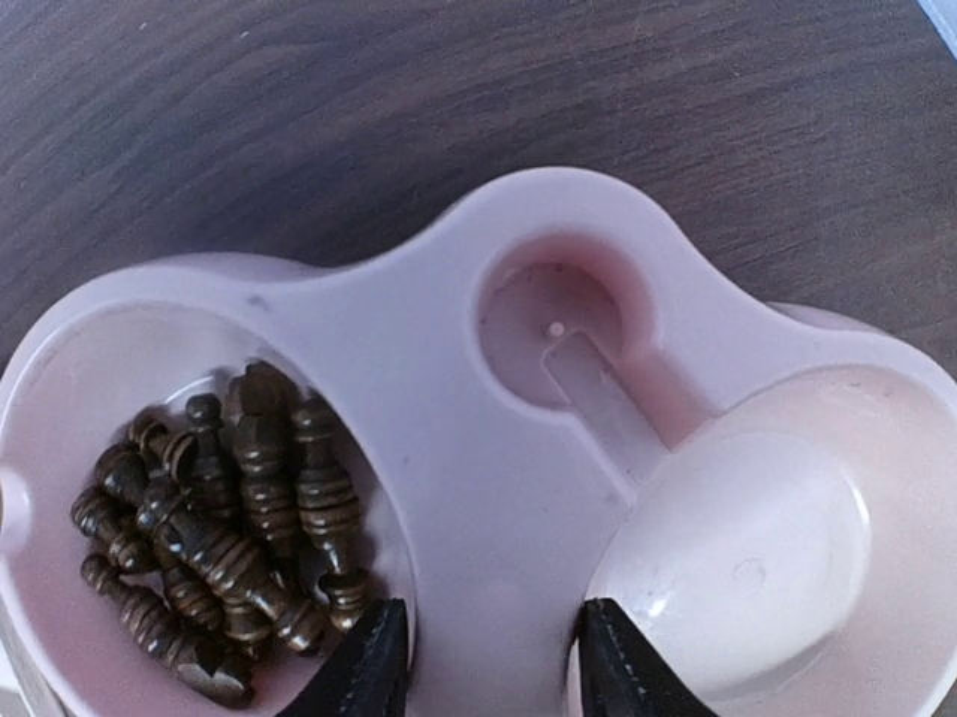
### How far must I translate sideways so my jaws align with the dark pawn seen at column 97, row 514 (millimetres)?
left: 116

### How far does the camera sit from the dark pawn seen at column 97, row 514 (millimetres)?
114

